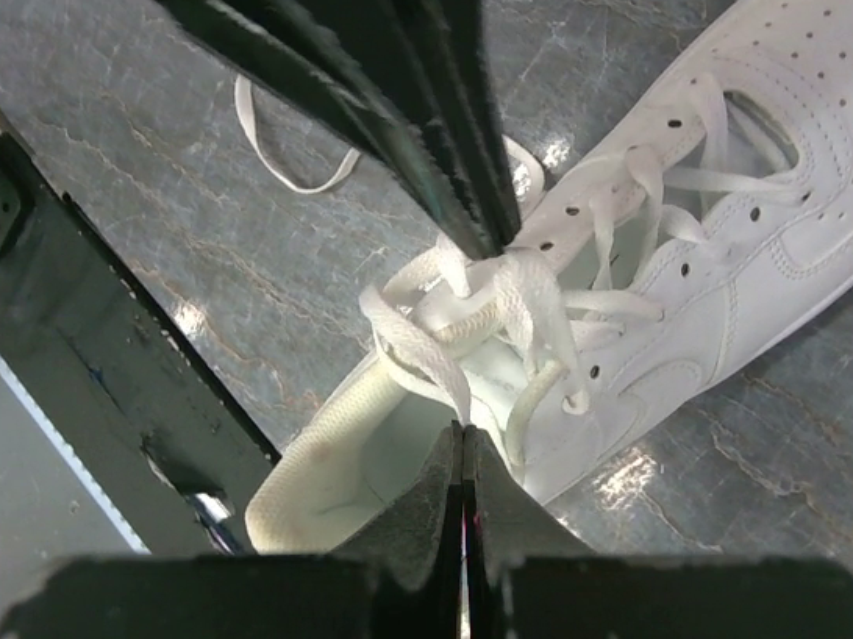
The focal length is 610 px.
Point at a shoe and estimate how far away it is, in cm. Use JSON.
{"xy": [800, 135], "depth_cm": 16.5}
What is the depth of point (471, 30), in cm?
9.1
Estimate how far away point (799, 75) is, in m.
0.167
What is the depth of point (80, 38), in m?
0.347
